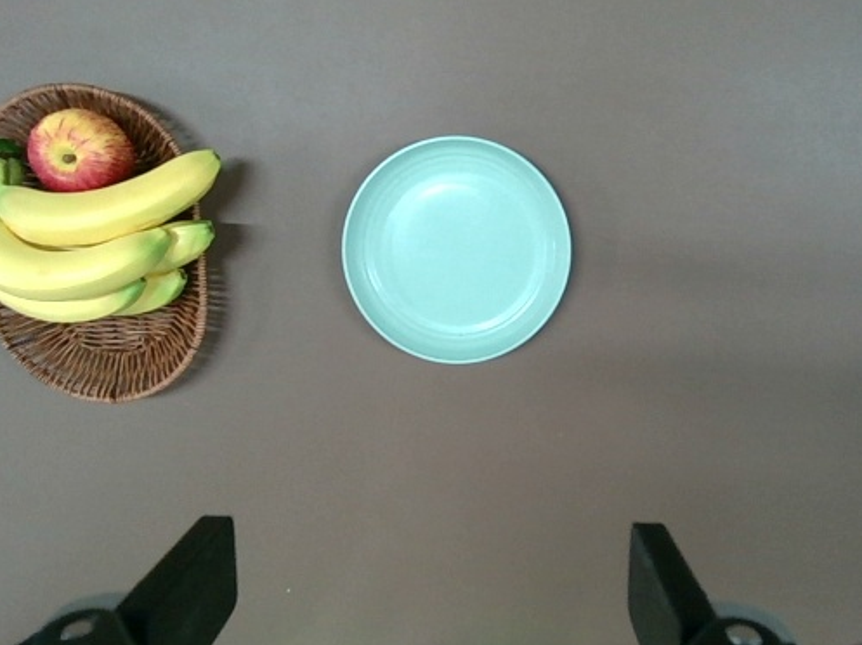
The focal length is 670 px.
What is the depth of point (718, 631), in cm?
10.6
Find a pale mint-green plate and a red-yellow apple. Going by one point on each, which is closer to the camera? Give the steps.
Pale mint-green plate: pixel (457, 248), depth ≈ 60.3 cm
Red-yellow apple: pixel (80, 149), depth ≈ 52.7 cm
Compare the depths: 52.7 < 60.3
Closer: red-yellow apple
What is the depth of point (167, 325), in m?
0.620
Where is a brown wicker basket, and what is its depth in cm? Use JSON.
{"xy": [106, 361], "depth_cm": 62.6}
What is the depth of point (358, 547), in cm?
67.6
